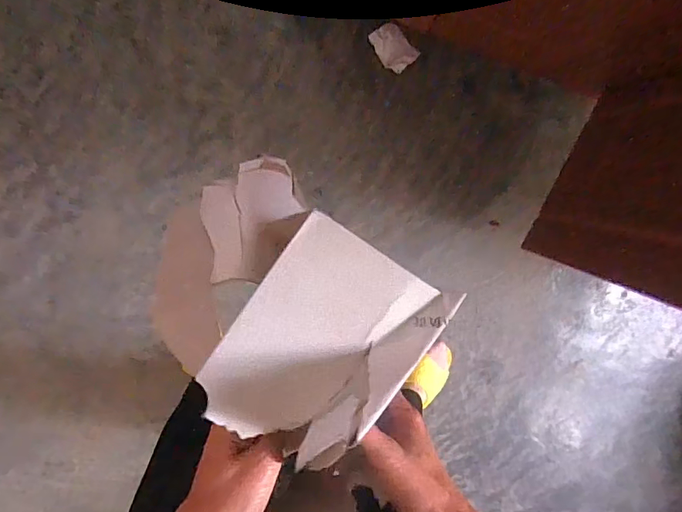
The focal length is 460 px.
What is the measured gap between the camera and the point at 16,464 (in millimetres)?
1015

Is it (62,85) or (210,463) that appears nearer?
(210,463)

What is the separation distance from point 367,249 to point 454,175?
0.747 meters

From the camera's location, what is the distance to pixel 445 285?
988 millimetres

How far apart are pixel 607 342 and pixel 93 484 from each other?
1.164 metres

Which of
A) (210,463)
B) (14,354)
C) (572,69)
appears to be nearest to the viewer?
(210,463)

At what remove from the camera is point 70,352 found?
973 mm

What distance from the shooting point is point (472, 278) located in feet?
3.222

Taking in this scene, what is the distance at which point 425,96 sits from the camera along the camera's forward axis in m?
0.910

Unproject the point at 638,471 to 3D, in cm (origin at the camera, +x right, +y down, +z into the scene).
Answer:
(68.1, 49.4, 105.4)

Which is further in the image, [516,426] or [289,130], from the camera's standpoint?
[516,426]

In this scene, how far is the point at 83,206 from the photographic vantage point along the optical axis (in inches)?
36.32

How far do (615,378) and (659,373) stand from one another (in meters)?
0.100

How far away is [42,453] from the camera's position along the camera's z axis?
1.011 meters

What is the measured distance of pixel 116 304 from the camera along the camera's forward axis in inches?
37.39

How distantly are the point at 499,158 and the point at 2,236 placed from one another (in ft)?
3.327

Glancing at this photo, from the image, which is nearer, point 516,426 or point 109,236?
point 109,236

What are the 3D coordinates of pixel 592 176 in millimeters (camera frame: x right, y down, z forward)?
(396, -126, 726)

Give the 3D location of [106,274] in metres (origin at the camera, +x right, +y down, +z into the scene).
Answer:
(-0.478, 0.037, 0.941)

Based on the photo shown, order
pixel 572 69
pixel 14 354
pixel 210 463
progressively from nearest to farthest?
pixel 210 463 < pixel 572 69 < pixel 14 354

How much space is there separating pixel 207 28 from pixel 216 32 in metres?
0.018

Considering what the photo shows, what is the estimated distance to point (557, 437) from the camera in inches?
41.31

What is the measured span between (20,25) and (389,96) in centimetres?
72.2
